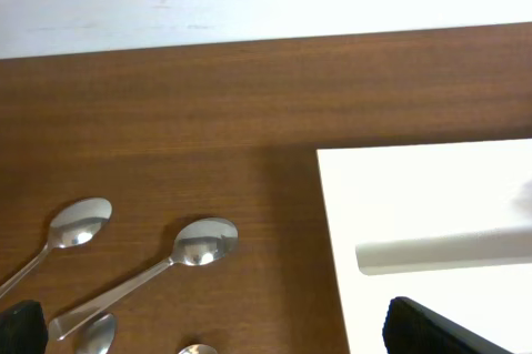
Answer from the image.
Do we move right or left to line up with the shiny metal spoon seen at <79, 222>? Left.
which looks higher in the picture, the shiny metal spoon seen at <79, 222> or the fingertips The shiny metal spoon seen at <79, 222>.
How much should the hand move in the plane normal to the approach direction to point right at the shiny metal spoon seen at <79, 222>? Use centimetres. Left: 13.1 cm, then down: 10.5 cm.
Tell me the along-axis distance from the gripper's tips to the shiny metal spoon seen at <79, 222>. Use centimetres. 22.3 cm.
